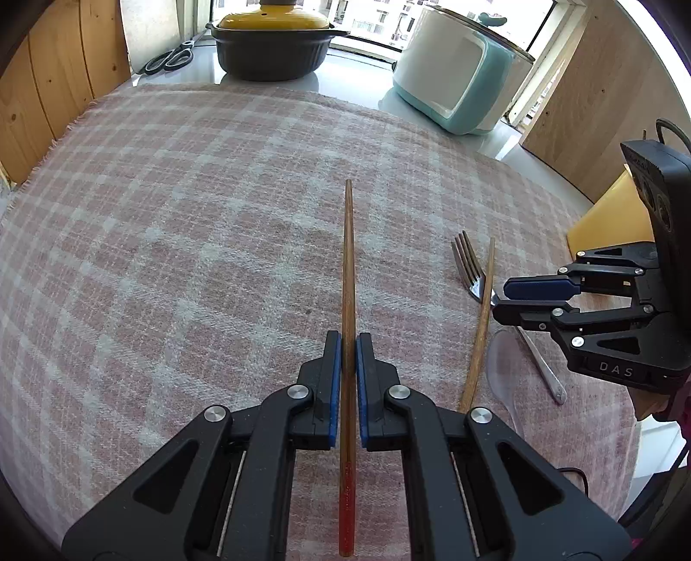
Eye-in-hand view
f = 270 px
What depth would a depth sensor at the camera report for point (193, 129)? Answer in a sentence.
The z-distance from the camera to point (193, 129) is 19 cm.

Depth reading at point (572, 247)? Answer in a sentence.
Looking through the camera, point (572, 247) is about 24 cm away.

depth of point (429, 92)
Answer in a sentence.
The distance between the lens and point (429, 92) is 26 cm.

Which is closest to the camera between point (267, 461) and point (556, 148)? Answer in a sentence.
Checking point (267, 461) against point (556, 148), the one with less depth is point (267, 461).

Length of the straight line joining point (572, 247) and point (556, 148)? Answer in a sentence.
In the real scene, point (572, 247) and point (556, 148) are separated by 24 cm, point to point.

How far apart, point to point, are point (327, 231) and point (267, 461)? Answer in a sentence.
The segment joining point (327, 231) and point (267, 461) has a length of 14 cm.

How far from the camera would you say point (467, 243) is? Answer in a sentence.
The camera sees point (467, 243) at a depth of 19 cm.

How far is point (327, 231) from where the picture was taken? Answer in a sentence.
The image puts point (327, 231) at a depth of 17 cm.

